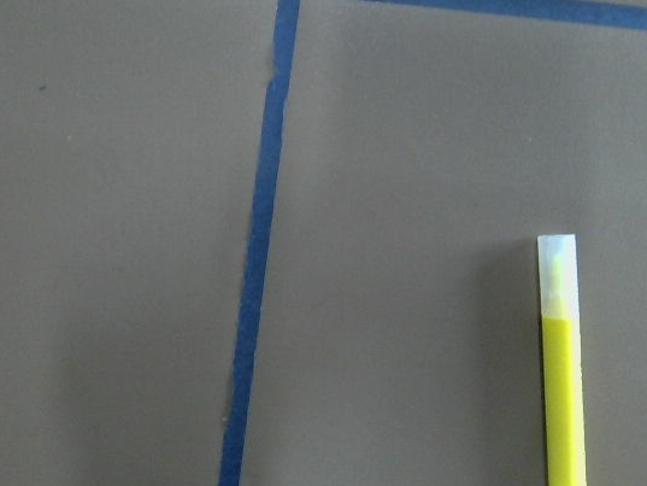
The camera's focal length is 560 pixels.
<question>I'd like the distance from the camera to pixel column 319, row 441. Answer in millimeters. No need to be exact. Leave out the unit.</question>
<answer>259</answer>
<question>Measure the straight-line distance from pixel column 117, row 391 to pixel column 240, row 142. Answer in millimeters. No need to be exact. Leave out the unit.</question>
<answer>130</answer>
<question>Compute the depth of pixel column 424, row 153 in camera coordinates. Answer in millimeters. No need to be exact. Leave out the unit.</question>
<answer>255</answer>
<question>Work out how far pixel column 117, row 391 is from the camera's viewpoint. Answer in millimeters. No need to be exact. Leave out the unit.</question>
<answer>261</answer>
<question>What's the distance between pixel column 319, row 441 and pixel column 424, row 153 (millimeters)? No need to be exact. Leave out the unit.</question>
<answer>141</answer>
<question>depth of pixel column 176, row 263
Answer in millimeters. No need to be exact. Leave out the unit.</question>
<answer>259</answer>
